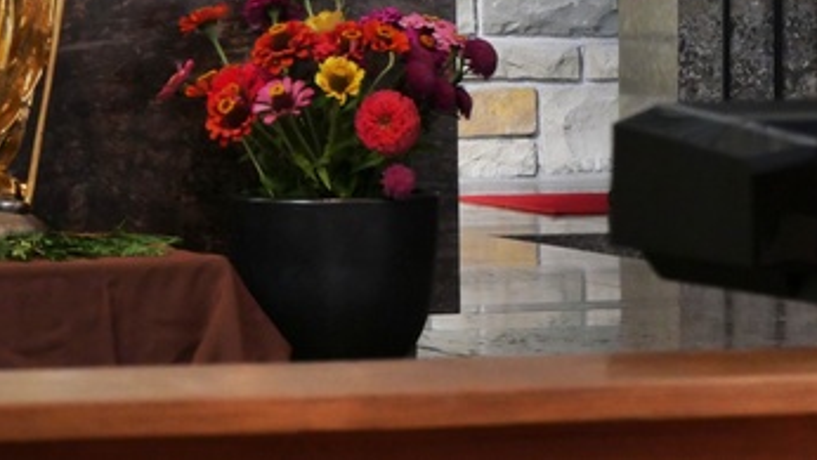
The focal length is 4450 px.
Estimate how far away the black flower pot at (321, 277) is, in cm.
698.3
